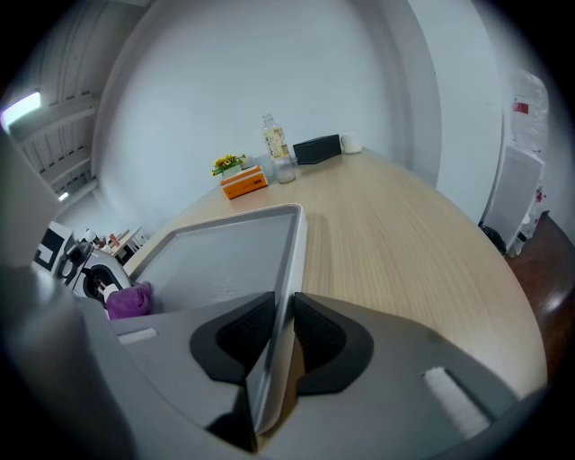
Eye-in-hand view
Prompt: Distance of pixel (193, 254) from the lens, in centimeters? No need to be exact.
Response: 21 cm from the camera.

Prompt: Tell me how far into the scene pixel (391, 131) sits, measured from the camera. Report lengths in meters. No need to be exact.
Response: About 0.54 m from the camera.

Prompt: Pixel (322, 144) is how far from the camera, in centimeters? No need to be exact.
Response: 53 cm.

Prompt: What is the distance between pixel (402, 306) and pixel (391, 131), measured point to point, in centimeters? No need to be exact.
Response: Roughly 88 cm in a straight line.

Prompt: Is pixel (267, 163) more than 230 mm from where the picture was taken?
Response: yes

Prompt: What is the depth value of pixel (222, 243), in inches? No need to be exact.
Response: Its depth is about 8 in.

